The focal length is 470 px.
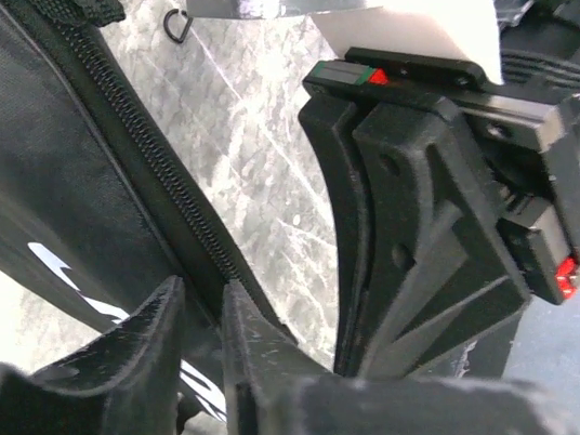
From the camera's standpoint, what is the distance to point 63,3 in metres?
0.108

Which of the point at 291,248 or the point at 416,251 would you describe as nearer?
the point at 416,251

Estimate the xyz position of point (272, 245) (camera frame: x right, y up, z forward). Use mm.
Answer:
(-15, -22, 368)

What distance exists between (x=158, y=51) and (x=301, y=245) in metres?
0.183

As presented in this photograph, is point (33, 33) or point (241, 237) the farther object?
point (241, 237)

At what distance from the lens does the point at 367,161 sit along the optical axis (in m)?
0.137

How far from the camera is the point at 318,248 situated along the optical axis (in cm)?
38.8

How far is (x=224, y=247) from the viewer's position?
0.144 meters

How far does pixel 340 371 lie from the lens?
0.600 feet

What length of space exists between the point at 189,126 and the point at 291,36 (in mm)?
119

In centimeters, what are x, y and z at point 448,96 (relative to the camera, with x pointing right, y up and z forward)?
(4.0, 3.1, 12.9)

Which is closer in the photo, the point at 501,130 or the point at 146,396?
the point at 146,396

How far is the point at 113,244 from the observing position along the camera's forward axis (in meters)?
0.146

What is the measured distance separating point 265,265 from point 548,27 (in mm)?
253

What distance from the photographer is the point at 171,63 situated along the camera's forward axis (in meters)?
0.339

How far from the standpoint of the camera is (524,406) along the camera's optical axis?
0.116 ft

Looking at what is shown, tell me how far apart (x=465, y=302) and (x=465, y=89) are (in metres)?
0.078

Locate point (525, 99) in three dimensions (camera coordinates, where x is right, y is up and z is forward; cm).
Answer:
(5.4, 2.8, 11.8)

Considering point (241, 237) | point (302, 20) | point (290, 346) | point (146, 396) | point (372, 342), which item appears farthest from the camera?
point (302, 20)

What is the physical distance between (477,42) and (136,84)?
0.858ft

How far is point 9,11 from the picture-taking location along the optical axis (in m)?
0.105

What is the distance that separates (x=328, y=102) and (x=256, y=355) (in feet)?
0.292

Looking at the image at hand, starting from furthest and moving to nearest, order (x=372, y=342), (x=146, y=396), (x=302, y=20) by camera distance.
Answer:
1. (x=302, y=20)
2. (x=372, y=342)
3. (x=146, y=396)
